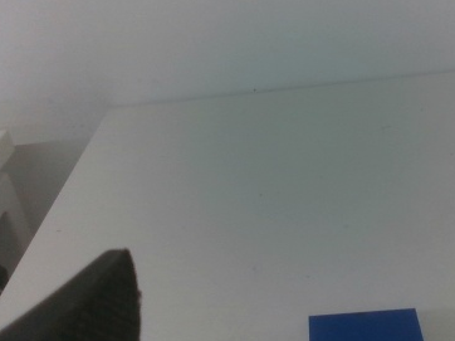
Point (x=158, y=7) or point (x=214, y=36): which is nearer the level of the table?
point (x=214, y=36)
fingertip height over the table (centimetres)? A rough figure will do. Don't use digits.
seventeen centimetres
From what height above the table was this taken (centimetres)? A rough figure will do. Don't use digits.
twenty-six centimetres
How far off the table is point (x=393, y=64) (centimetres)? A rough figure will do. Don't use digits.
two centimetres
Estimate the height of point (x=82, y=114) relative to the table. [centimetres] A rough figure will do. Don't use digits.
zero centimetres
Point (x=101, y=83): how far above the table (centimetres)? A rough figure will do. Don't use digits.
three centimetres
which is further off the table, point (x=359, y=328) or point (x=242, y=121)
point (x=359, y=328)
